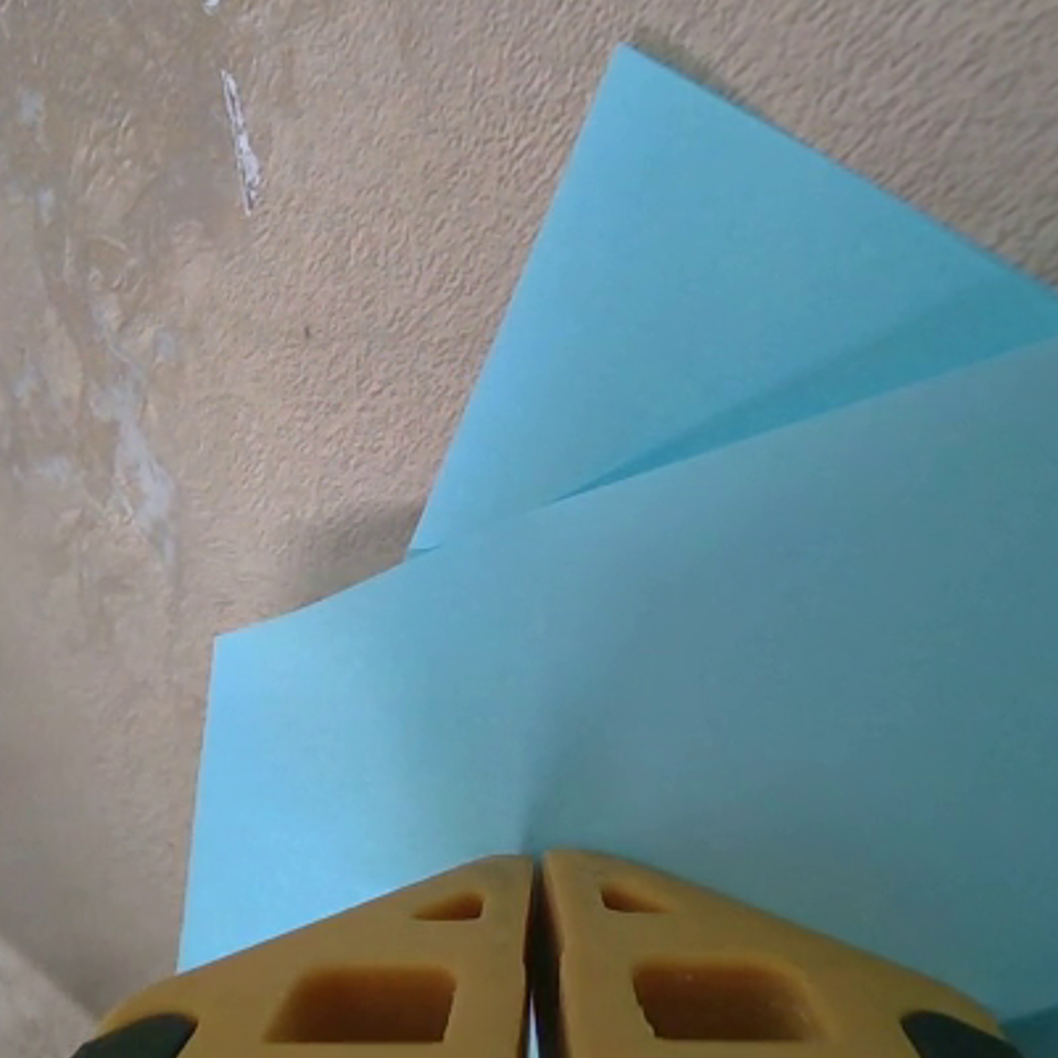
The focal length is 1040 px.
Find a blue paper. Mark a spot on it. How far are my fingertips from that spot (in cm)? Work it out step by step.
Where the fingertips would meet: pixel (555, 896), depth ≈ 9.4 cm
Blue paper: pixel (708, 238), depth ≈ 6.6 cm
Ahead = object depth − fingertip depth = 6.6 − 9.4 = -2.8 cm
Right of the fingertips ≈ 1.0 cm
Down from the fingertips ≈ -5.2 cm
Straight-line distance = √(ahead² + right² + down²) = √((-2.8)² + 1.0² + (-5.2)²) = 6.0 cm
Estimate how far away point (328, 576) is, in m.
0.102
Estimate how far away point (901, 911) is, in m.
0.070
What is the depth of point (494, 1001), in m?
0.066
